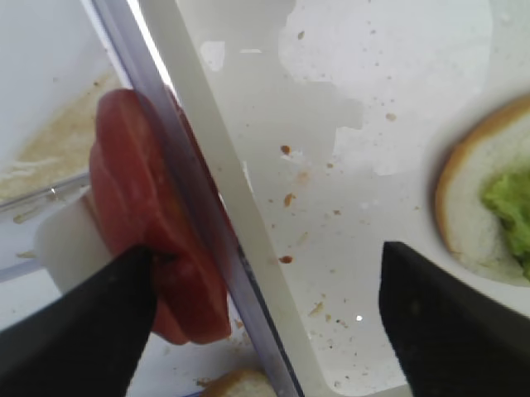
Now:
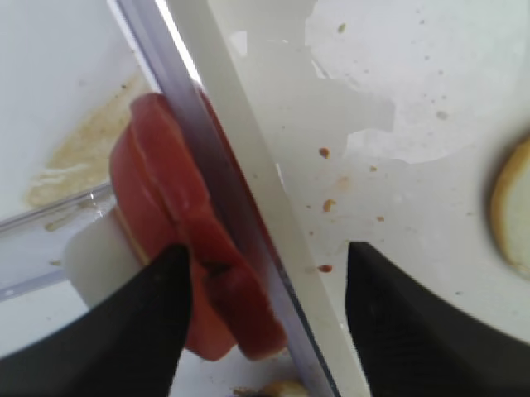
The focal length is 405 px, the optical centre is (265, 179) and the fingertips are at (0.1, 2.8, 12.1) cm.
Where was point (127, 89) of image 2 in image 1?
[100, 86]
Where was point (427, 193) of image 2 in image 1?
[379, 189]
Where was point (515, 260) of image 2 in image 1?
[456, 250]
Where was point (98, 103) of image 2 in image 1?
[70, 99]
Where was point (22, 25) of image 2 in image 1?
out of view
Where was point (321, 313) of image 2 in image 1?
[282, 303]
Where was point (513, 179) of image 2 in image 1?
[453, 174]
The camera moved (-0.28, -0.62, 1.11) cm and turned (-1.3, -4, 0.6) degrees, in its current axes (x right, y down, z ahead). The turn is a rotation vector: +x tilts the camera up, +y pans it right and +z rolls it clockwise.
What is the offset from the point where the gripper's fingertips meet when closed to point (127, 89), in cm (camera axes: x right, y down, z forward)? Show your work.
In image 1: (100, 86)
Lens distortion: small
With the camera's turn undone = (100, 86) rotated by (1.3, 4, -0.6) degrees = (130, 80)
Shift in y = 80 - 89 = -9 px, too small to triangulate
Depth by eye ~ 15.2 cm
Right of the camera = (x - centre x) * depth / focal length = (127 - 265) * 15.2 / 405 = -5.2 cm
Down from the camera = (y - centre y) * depth / focal length = (89 - 179) * 15.2 / 405 = -3.4 cm
Offset = (right, down, depth) - fingertips = (-5.2, -3.4, 15.2) - (0.1, 2.8, 12.1) = (-5.3, -6.2, 3.1) cm
Would closing now pinch that exact spot? no
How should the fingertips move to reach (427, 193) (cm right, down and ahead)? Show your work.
In image 1: (379, 189)
Lens distortion: small
With the camera's turn undone = (379, 189) rotated by (1.3, 4, -0.6) degrees = (410, 179)
Shift in x = 410 - 427 = -17 px
Pixels from centre = 410 - 265 = 145 px
Depth = (focal length * move right - pixels from centre * move ahead) / shift = (405 * (-0.28) - 145 * 1.11) / (-17) = (-113.4 - 160.95) / (-17) = -274.35 / (-17) = 16.1 cm
Right of the camera = (x - centre x) * depth / focal length = (427 - 265) * 16.1 / 405 = 6.4 cm
Down from the camera = (y - centre y) * depth / focal length = (193 - 179) * 16.1 / 405 = 0.6 cm
Offset = (right, down, depth) - fingertips = (6.4, 0.6, 16.1) - (0.1, 2.8, 12.1) = (6.3, -2.2, 4.0) cm
Would closing now pinch that exact spot? no
